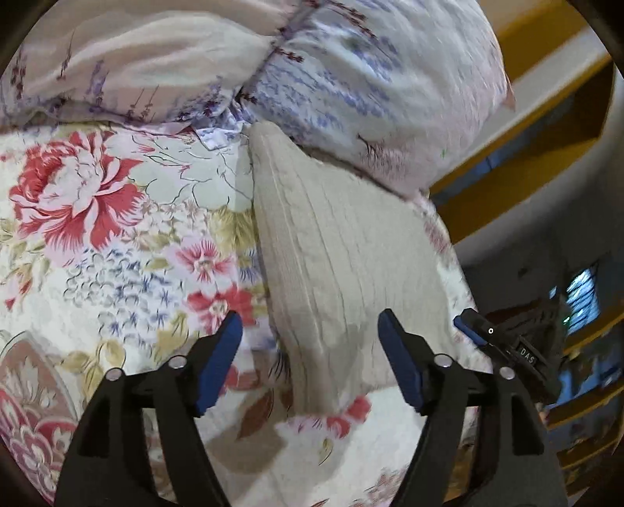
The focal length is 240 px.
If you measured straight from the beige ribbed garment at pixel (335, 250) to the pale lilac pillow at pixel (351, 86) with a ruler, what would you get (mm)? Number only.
195
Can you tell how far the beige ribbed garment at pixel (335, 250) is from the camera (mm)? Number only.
158
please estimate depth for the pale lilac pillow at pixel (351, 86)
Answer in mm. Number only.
216
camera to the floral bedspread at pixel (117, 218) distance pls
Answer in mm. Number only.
115
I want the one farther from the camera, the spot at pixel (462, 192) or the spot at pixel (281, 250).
spot at pixel (462, 192)
